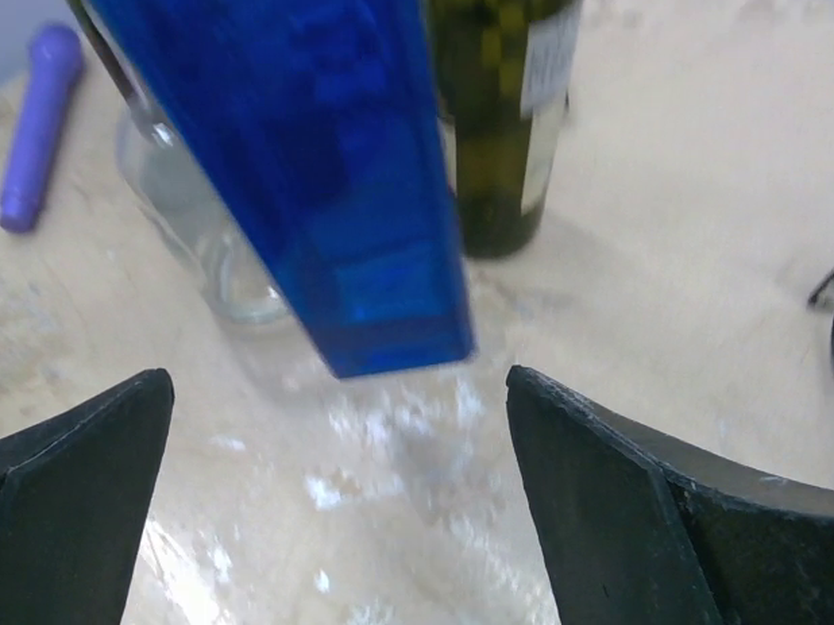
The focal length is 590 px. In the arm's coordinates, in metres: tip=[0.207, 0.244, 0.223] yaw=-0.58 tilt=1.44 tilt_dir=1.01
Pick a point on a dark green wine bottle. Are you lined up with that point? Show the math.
Dark green wine bottle: pixel (508, 99)
Spot straight below the gripper: (406, 581)
Error right in the picture ≈ 0.075 m
Error up in the picture ≈ 0.179 m
Picture right, in the arm's axes = (cos(yaw), sin(yaw)) = (cos(-0.58), sin(-0.58)) = (0.836, -0.548)
Picture up, in the arm's axes = (-sin(yaw), cos(yaw)) = (0.548, 0.836)
Move = error right × picture right + error up × picture up = 0.075 × (0.836, -0.548) + 0.179 × (0.548, 0.836) = (0.161, 0.109) m
New position = tip + move = (0.207, 0.244) + (0.161, 0.109) = (0.368, 0.353) m
Distance to move = √(0.161² + 0.109²) = 0.194 m
Lined up (within 0.02 m)? 0.194 ≥ 0.02, so no
